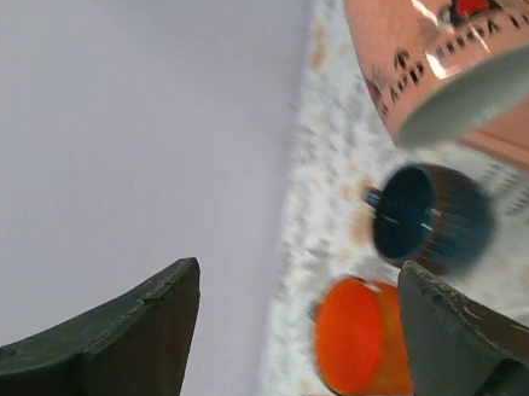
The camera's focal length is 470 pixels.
Suppose we store range-from-camera for the round dark blue cup and the mug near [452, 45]. Which gets the minimum of the two ranges, the round dark blue cup or the mug? the mug
Advising a photographer using on-camera flash on two matching objects: which risks being overexposed, the mug or the round dark blue cup? the mug
With a dark bar growing down from the image's top, would the mug stay uncovered longer than the round dark blue cup? no
To move the round dark blue cup away from the middle of the image, do I slide it right or left? right
